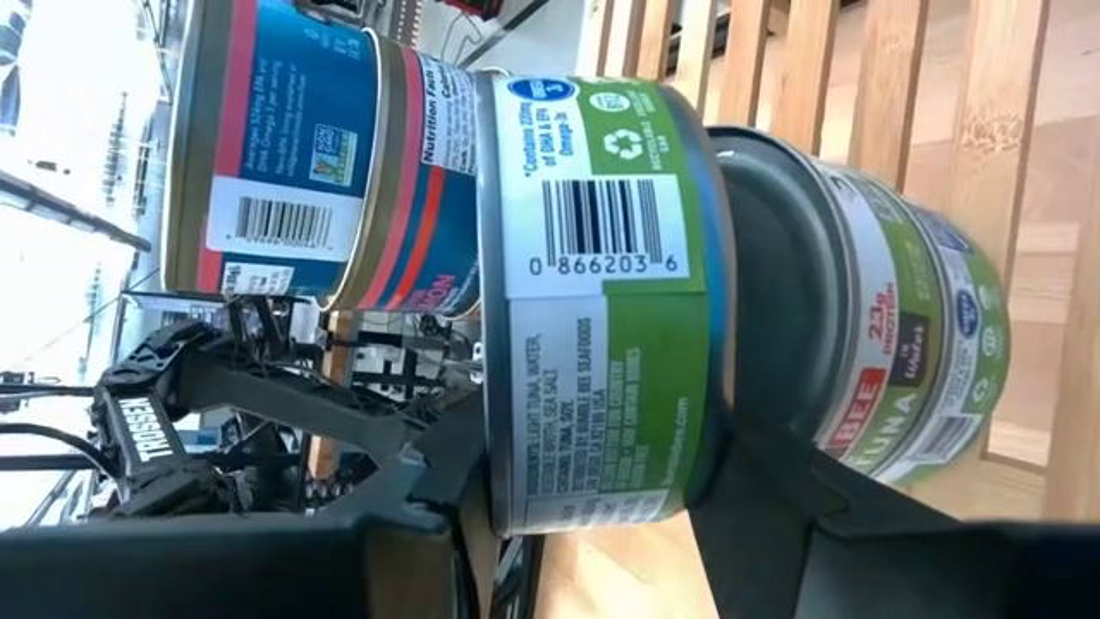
How broad is the green tin at (593, 293)? Round it. The width of the green tin at (593, 293) is 3 cm.
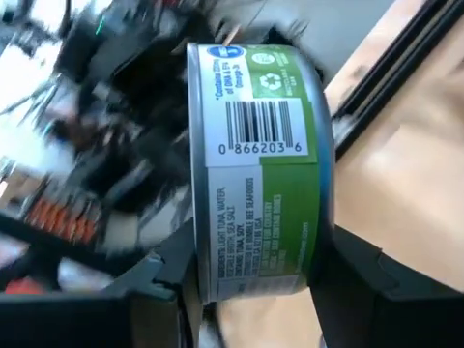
How broad is the green-labelled tin at (258, 169)? Round it. The width of the green-labelled tin at (258, 169) is 3 cm.
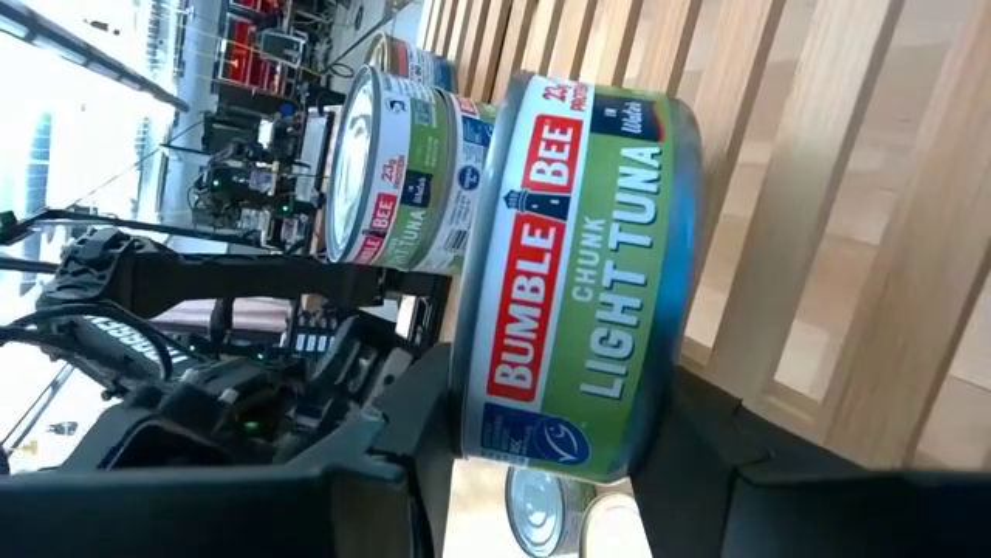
How broad is the green-labelled tuna tin at (581, 272)? Round it. The width of the green-labelled tuna tin at (581, 272) is 3 cm.
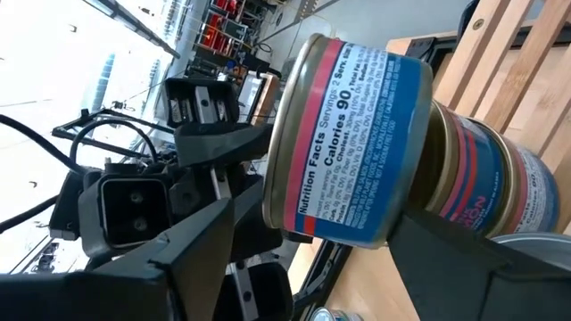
How broad is the blue-and-red labelled tin at (358, 142)? Round it. The width of the blue-and-red labelled tin at (358, 142) is 5 cm.
